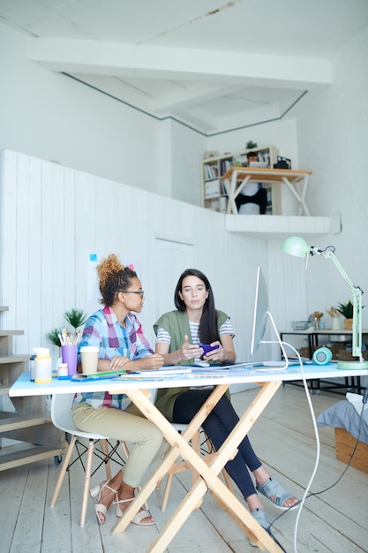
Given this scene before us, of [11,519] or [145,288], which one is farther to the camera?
[145,288]

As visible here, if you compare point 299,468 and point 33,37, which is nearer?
point 299,468

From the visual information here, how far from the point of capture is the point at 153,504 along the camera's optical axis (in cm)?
243

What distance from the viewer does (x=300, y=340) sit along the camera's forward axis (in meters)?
7.12

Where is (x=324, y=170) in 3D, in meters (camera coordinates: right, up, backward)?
(1.95, 1.46, -6.66)

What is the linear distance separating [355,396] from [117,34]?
464 cm

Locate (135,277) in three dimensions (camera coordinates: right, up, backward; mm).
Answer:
(-243, -7, -2408)

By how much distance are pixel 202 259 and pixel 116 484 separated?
404cm

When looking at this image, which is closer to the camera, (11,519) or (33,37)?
(11,519)

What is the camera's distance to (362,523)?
2098 millimetres

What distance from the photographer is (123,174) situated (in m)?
6.55

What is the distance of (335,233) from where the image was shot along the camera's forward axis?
6387mm

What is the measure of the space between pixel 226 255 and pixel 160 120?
95.7 inches

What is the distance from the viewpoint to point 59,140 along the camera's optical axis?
5742 mm

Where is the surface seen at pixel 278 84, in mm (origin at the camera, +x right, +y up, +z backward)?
(1224, 2489, -6230)

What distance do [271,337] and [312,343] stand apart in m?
0.91

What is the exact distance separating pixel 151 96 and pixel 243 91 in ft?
4.49

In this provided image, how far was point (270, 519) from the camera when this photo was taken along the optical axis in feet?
7.07

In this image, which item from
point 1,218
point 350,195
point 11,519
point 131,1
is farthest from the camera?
point 350,195

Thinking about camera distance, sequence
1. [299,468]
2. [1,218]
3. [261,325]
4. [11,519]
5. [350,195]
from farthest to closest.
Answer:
[350,195] → [1,218] → [299,468] → [11,519] → [261,325]

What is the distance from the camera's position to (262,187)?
23.4ft

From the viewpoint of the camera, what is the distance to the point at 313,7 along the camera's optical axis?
16.7 ft

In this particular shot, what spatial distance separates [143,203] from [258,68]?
2372 millimetres
